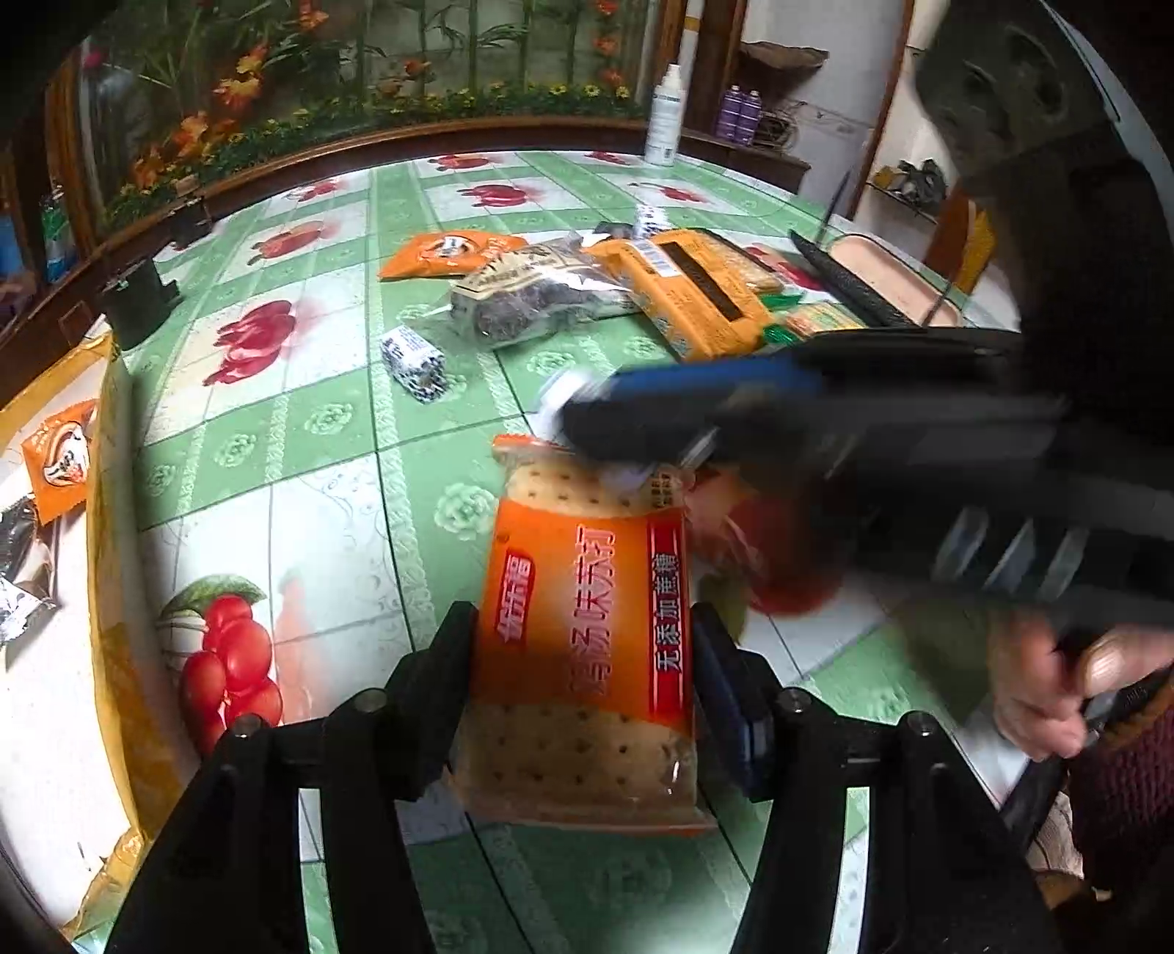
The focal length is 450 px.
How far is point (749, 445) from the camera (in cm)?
7.3
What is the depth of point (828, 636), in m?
0.134
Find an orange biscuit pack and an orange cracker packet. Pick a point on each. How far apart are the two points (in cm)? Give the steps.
Orange biscuit pack: at (577, 726), depth ~ 9.5 cm
Orange cracker packet: at (434, 253), depth ~ 25.2 cm
Gap in the image plane ~ 23.1 cm
Depth gap = 25.2 - 9.5 = 15.7 cm
Straight-line distance = sqrt(gap in the image plane**2 + depth gap**2) = sqrt(23.1**2 + 15.7**2) = 27.9 cm
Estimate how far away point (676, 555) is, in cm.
12.2
